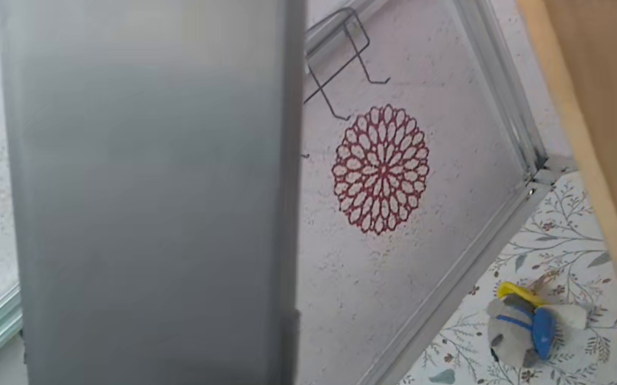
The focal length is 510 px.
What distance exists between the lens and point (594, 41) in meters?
0.265

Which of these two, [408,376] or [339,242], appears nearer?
[408,376]

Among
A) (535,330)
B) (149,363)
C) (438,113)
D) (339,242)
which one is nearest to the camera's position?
(149,363)

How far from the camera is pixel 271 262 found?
0.120 metres

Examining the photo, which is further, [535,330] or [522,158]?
[522,158]

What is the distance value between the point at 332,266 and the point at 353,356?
134 mm

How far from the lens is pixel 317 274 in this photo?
0.691 meters

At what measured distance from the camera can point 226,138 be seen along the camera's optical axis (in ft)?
0.371

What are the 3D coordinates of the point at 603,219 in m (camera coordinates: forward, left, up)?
(0.307, -0.174, -0.014)

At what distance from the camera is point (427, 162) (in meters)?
0.761

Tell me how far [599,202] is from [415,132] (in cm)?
44.9

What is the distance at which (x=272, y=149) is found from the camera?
113mm

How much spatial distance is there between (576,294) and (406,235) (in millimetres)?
233

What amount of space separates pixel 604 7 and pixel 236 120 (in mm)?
242

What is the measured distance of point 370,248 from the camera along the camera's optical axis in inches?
28.73

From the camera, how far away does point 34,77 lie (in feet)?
0.378

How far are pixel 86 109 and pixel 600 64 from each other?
0.260 meters

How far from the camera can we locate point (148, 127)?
0.376 ft

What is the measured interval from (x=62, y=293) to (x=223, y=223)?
4.7cm

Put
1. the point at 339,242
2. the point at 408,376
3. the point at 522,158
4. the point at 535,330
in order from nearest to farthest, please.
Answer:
1. the point at 535,330
2. the point at 408,376
3. the point at 339,242
4. the point at 522,158

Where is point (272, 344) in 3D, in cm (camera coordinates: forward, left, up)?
(12.5, 0.9, -3.4)

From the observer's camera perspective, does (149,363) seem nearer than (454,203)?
Yes

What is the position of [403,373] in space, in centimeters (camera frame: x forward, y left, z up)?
(67.4, -12.2, -21.7)
